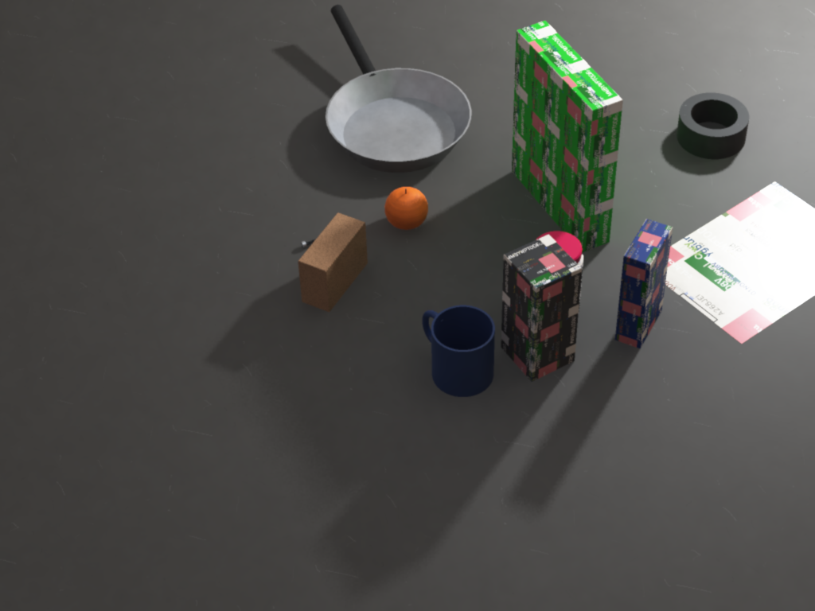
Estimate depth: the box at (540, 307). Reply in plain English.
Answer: The distance between the lens and the box at (540, 307) is 2.19 m.
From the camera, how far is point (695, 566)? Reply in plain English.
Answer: Measured from the camera, point (695, 566) is 2.07 m away.
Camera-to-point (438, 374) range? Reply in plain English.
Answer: The camera is separated from point (438, 374) by 2.27 m.
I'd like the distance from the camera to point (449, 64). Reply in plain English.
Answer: From where the picture was taken, point (449, 64) is about 2.81 m away.
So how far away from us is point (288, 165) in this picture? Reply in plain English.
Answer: Judging by eye, point (288, 165) is 2.63 m from the camera.
